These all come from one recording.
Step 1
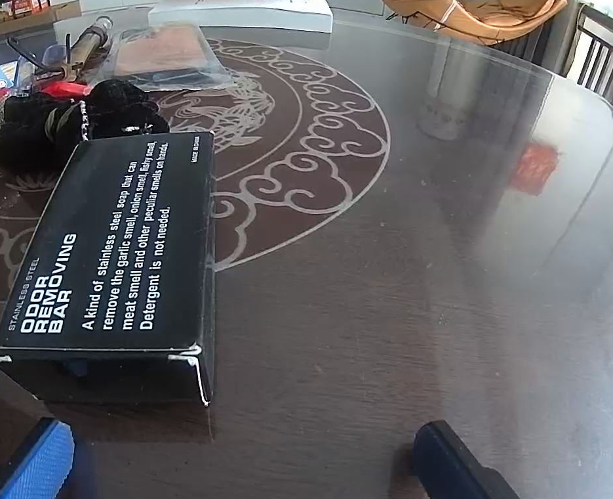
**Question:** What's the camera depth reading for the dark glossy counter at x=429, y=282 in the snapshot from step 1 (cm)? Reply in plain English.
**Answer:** I'd say 15.9 centimetres.

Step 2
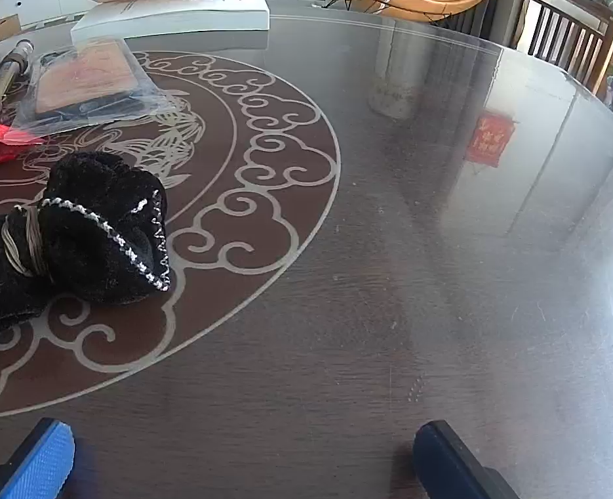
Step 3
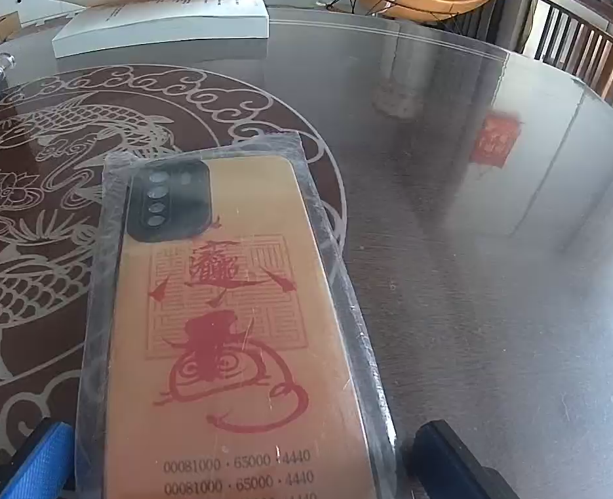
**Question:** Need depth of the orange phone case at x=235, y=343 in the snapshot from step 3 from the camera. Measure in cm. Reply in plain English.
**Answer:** Looks like 11.0 centimetres.

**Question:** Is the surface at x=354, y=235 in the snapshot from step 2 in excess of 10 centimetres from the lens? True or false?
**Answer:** True

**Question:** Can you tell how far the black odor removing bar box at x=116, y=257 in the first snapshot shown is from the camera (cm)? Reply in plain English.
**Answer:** The camera is 10.3 centimetres from the black odor removing bar box at x=116, y=257 in the first snapshot shown.

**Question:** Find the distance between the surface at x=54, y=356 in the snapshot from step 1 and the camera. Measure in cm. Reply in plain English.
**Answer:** 8.0 centimetres, roughly.

